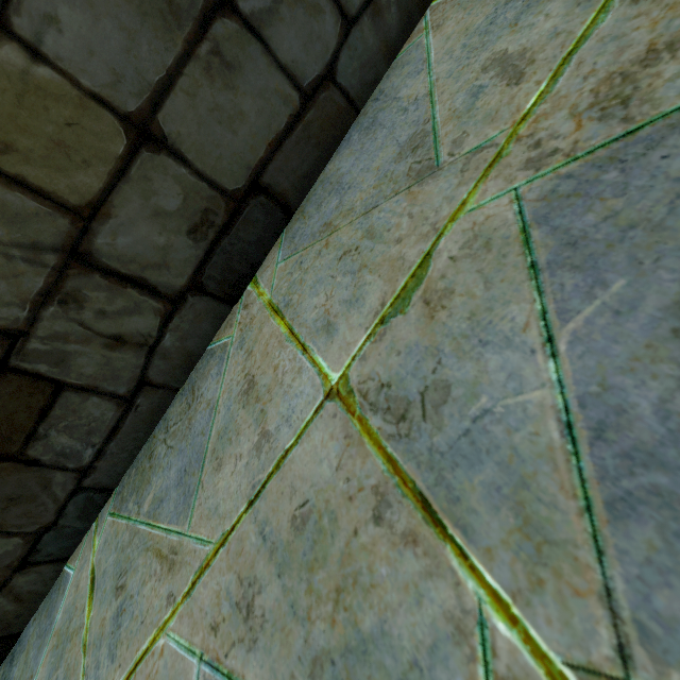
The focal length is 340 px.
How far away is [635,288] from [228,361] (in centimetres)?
108

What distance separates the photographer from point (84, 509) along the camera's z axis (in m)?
1.39

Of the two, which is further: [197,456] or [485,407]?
[197,456]

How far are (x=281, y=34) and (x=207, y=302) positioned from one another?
0.89 metres

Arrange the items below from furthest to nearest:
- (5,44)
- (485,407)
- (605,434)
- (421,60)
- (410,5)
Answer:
1. (410,5)
2. (421,60)
3. (5,44)
4. (485,407)
5. (605,434)

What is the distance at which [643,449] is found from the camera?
399 millimetres

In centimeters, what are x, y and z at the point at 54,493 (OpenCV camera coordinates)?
(-109, 59, 130)

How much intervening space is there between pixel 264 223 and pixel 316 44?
59 cm

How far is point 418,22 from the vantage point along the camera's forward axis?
123 cm

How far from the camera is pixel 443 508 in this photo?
0.52 meters

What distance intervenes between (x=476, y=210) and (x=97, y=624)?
163cm

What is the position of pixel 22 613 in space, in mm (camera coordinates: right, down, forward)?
(-1357, 1171, 1455)

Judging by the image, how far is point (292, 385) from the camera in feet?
2.93

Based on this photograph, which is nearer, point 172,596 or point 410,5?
point 172,596

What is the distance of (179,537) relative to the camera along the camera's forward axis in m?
0.97

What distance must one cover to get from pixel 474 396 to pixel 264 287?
0.88m

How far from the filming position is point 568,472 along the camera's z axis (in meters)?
0.44

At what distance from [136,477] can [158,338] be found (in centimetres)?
56

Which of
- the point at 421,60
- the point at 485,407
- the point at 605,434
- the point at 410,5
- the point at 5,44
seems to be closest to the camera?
the point at 605,434

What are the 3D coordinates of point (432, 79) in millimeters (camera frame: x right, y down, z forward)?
(279, -781, 1019)

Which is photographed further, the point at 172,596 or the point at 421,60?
the point at 421,60

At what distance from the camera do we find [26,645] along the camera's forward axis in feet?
4.62

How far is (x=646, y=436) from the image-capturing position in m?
0.40
